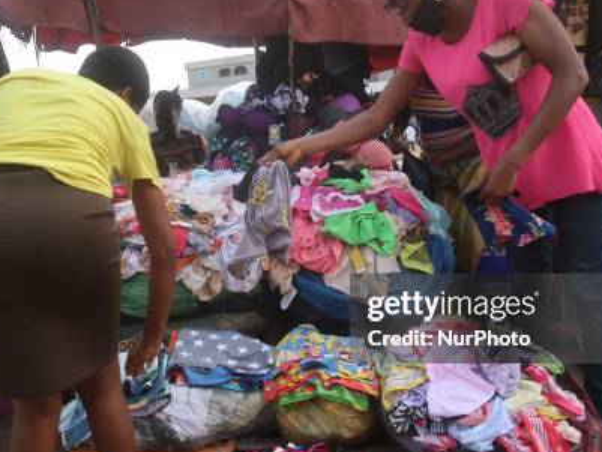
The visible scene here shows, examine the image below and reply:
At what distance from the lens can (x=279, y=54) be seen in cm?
608

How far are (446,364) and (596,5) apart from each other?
322cm

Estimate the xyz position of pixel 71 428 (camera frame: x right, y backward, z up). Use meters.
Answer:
(-0.89, -2.48, -0.78)

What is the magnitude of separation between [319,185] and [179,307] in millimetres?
1048

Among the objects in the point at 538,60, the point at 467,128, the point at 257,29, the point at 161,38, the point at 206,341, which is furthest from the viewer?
the point at 161,38

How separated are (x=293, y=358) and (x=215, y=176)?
6.00 ft

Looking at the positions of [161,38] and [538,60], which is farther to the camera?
[161,38]

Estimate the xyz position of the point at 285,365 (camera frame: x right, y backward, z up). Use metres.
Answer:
(-0.06, -2.58, -0.55)

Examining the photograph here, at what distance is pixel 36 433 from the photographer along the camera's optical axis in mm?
1800

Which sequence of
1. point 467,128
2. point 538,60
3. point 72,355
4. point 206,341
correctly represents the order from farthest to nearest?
1. point 467,128
2. point 206,341
3. point 538,60
4. point 72,355

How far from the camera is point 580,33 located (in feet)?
15.3

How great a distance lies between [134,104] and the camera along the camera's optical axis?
2136 mm

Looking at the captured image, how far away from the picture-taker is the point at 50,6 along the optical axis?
5.00 meters

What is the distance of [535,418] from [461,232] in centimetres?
175

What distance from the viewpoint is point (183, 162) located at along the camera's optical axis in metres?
5.74

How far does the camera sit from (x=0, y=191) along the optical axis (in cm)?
164

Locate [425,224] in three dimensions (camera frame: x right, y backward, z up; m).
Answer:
(0.64, -3.41, 0.01)

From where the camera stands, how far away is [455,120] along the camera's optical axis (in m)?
3.69

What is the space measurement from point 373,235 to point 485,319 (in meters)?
0.68

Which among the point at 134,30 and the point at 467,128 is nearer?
the point at 467,128

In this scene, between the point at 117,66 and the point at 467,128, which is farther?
the point at 467,128

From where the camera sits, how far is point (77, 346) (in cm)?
176

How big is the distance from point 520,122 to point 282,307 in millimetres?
1437
